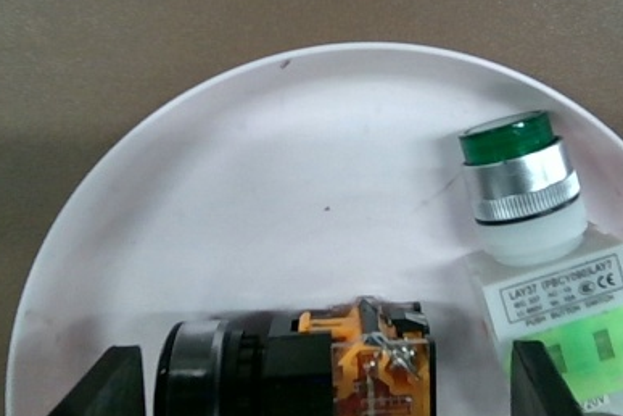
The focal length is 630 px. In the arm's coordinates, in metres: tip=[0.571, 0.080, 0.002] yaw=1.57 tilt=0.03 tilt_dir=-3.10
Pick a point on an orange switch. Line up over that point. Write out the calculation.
Orange switch: at (292, 389)
Going straight down, the gripper lands at: (331, 358)
Offset right in the picture ≈ -0.008 m
Offset up in the picture ≈ 0.001 m
Picture right, in the arm's axes = (cos(yaw), sin(yaw)) = (cos(1.57), sin(1.57)) = (0.001, 1.000)
Picture up, in the arm's axes = (-sin(yaw), cos(yaw)) = (-1.000, 0.001)
Move = offset right × picture right + offset up × picture up = -0.008 × (0.001, 1.000) + 0.001 × (-1.000, 0.001) = (-0.001, -0.008) m
New position = tip + move = (0.571, 0.080) + (-0.001, -0.008) = (0.570, 0.072) m
Distance to move = √((-0.001)² + (-0.008)²) = 0.008 m
Lined up before the move (within 0.02 m)? 0.008 < 0.02, so yes
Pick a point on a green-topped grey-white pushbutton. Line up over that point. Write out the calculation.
Green-topped grey-white pushbutton: at (543, 245)
Going straight down, the gripper lands at: (331, 358)
Offset right in the picture ≈ 0.052 m
Offset up in the picture ≈ 0.033 m
Picture right, in the arm's axes = (cos(yaw), sin(yaw)) = (cos(1.57), sin(1.57)) = (0.001, 1.000)
Picture up, in the arm's axes = (-sin(yaw), cos(yaw)) = (-1.000, 0.001)
Move = offset right × picture right + offset up × picture up = 0.052 × (0.001, 1.000) + 0.033 × (-1.000, 0.001) = (-0.033, 0.052) m
New position = tip + move = (0.571, 0.080) + (-0.033, 0.052) = (0.538, 0.132) m
Distance to move = √((-0.033)² + 0.052²) = 0.062 m
Lined up before the move (within 0.02 m)? 0.062 ≥ 0.02, so no
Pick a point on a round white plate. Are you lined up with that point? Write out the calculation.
Round white plate: at (335, 147)
Going straight down, the gripper lands at: (331, 358)
Offset right in the picture ≈ 0.002 m
Offset up in the picture ≈ 0.055 m
Picture right, in the arm's axes = (cos(yaw), sin(yaw)) = (cos(1.57), sin(1.57)) = (0.001, 1.000)
Picture up, in the arm's axes = (-sin(yaw), cos(yaw)) = (-1.000, 0.001)
Move = offset right × picture right + offset up × picture up = 0.002 × (0.001, 1.000) + 0.055 × (-1.000, 0.001) = (-0.055, 0.002) m
New position = tip + move = (0.571, 0.080) + (-0.055, 0.002) = (0.516, 0.082) m
Distance to move = √((-0.055)² + 0.002²) = 0.055 m
Lined up (within 0.02 m)? 0.055 ≥ 0.02, so no
